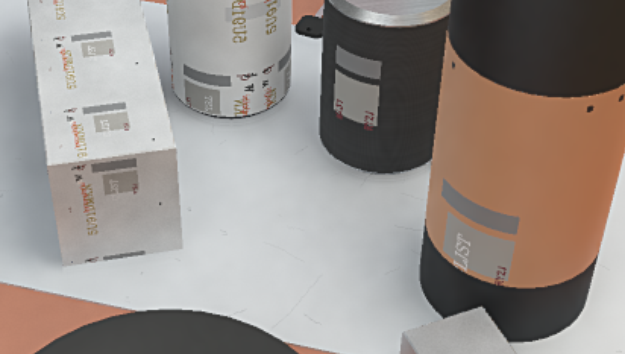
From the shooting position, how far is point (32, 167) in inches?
27.91

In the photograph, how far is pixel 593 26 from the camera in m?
0.493

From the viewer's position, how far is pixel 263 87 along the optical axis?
2.405ft

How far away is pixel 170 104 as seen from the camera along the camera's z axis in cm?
75.6

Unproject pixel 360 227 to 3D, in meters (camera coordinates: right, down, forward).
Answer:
(0.026, 0.028, 0.679)

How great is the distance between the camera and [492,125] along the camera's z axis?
0.536 m

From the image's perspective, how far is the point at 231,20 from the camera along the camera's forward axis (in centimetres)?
69.4

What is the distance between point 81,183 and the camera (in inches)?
24.19

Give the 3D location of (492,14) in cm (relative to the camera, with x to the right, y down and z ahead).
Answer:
(7.3, -6.6, 50.4)

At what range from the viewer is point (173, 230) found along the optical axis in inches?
25.62
